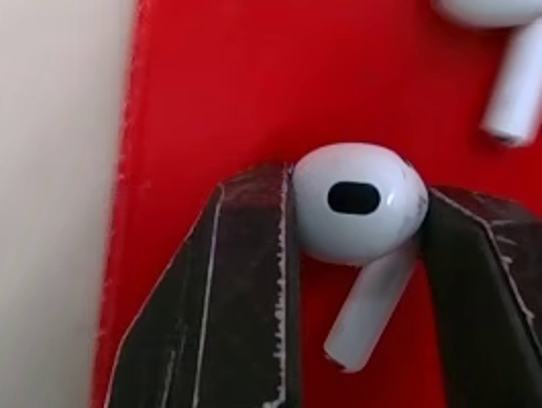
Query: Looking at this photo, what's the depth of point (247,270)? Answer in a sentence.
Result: The distance from the camera to point (247,270) is 0.07 metres.
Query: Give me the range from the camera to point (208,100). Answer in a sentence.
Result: Measured from the camera, point (208,100) is 0.10 metres away.
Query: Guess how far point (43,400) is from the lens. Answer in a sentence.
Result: The image puts point (43,400) at a depth of 0.11 metres.
